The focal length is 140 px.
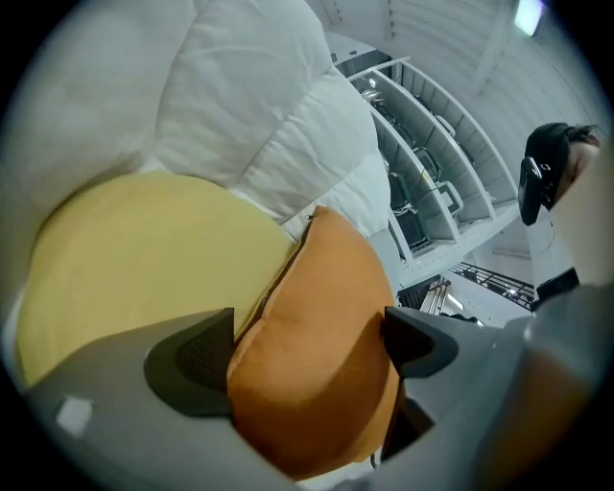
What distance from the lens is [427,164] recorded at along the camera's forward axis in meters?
0.950

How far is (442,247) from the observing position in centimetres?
85.1
